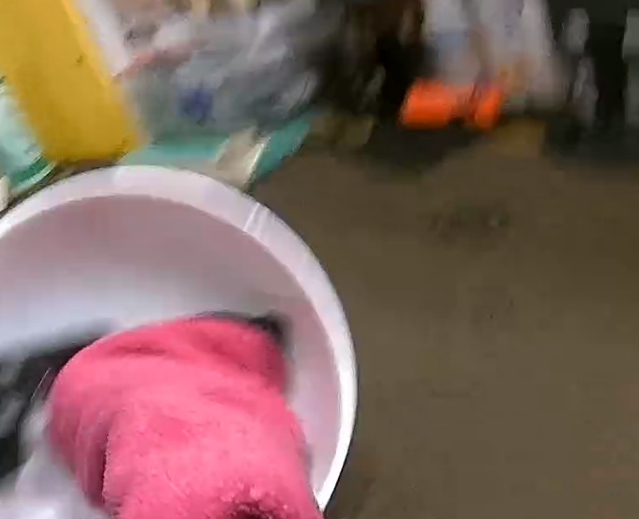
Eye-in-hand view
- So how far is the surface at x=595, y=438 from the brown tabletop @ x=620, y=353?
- 4.4cm
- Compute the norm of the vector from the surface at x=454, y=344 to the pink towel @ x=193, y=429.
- 17.1cm
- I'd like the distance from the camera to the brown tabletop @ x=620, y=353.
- 22.5cm
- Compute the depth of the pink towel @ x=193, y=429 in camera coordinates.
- 10.1cm
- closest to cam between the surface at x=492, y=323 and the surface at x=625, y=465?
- the surface at x=625, y=465
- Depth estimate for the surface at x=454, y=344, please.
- 25.3cm
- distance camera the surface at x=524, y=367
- 23.3cm
